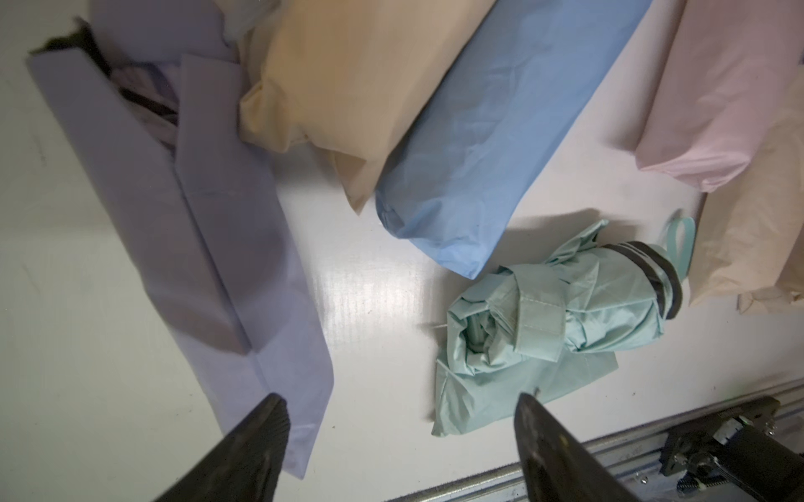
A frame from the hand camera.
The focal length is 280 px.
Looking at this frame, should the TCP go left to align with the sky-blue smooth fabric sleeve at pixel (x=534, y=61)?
no
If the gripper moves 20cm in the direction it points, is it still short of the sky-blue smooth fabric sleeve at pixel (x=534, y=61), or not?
no
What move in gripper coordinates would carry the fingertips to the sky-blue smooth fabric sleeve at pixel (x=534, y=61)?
6.0cm right, 10.2cm up, 8.5cm forward
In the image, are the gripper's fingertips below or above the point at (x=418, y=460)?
above
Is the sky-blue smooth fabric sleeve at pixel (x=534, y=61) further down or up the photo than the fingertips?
up
